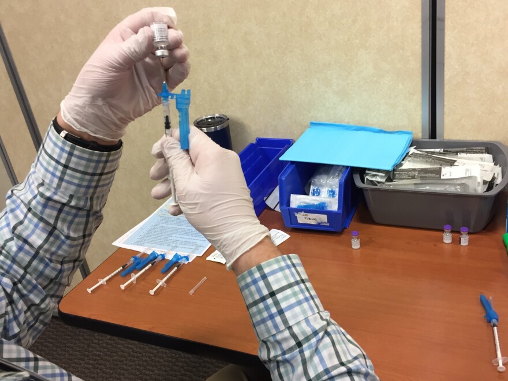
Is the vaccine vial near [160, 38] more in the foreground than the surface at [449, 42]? yes
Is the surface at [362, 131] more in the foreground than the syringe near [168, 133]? no
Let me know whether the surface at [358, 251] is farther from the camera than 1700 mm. no
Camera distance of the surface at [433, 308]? It's 701 mm away.
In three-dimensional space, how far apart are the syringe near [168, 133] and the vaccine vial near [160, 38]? It comes to 107 mm.
